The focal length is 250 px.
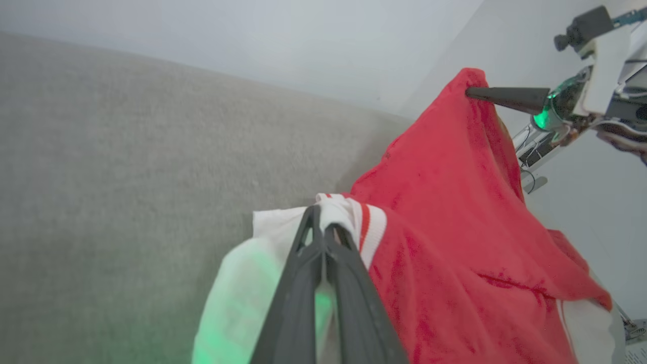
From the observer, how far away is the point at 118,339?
111 mm

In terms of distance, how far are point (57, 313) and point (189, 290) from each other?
0.058 m

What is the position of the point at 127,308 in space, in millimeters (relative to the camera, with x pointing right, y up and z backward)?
(-99, -69, -121)

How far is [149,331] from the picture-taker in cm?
11.8

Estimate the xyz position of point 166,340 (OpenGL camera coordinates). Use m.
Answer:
(-0.077, -0.084, -0.119)

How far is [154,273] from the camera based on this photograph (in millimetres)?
136

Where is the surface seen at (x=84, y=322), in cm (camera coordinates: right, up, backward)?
(-11.2, -7.1, -11.0)

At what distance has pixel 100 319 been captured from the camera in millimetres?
113

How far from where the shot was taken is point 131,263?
0.443 ft

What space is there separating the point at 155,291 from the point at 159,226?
0.041m

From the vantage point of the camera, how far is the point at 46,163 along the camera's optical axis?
151 mm

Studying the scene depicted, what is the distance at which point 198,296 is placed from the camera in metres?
0.138

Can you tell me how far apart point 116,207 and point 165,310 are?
0.075 metres

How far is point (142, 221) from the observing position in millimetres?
153

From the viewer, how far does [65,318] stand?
0.108m
